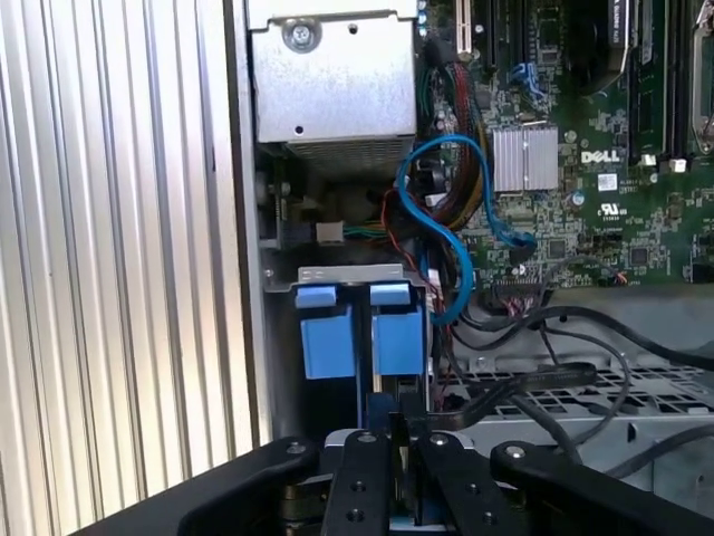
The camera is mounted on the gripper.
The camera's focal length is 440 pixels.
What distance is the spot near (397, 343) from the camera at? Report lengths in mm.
186 mm

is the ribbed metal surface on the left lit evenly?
No, it has bright glare streaks and darker bands across it.

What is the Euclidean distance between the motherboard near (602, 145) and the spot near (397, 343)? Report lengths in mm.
226 mm

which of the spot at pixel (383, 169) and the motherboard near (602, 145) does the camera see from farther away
The motherboard near (602, 145)

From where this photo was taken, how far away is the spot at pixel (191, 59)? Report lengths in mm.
334 mm

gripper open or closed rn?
It looks closed or nearly closed, with the jaws close together at the bottom of the frame.

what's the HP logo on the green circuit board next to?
It's a Dell logo, not HP; it's by the silver finned heatsink.

